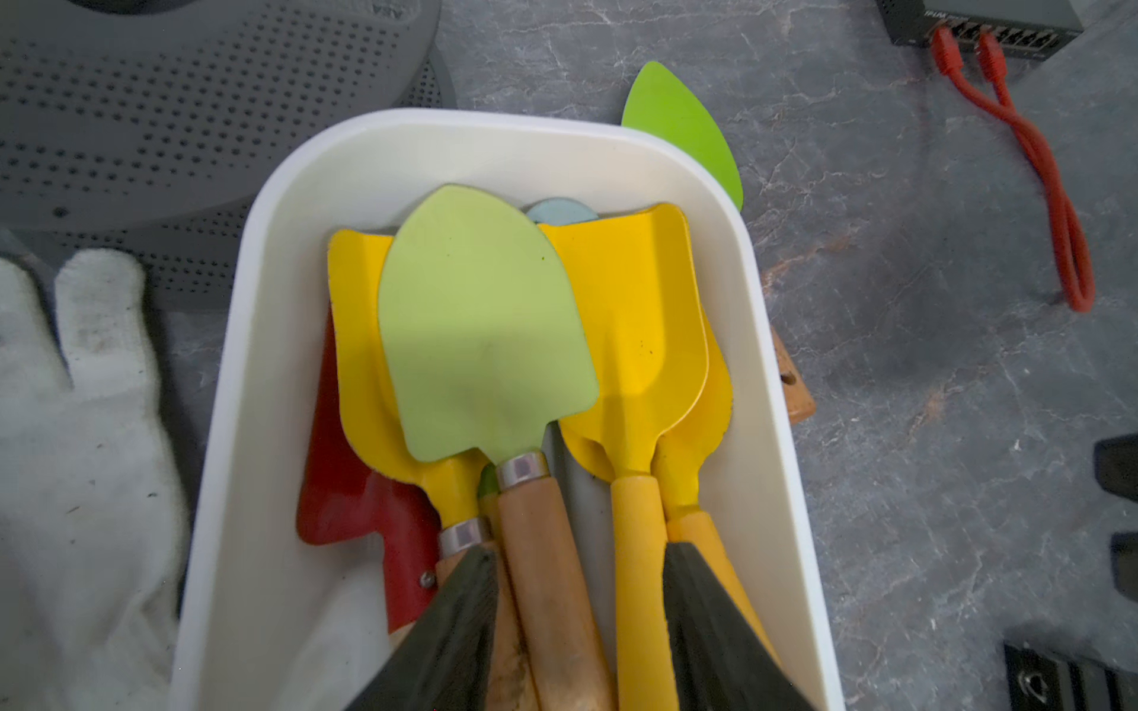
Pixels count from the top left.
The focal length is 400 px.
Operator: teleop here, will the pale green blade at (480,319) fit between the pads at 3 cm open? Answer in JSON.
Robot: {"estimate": false}
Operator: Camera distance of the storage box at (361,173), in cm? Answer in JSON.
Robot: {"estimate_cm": 13.0}
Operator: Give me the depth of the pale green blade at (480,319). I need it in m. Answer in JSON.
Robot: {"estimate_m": 0.146}
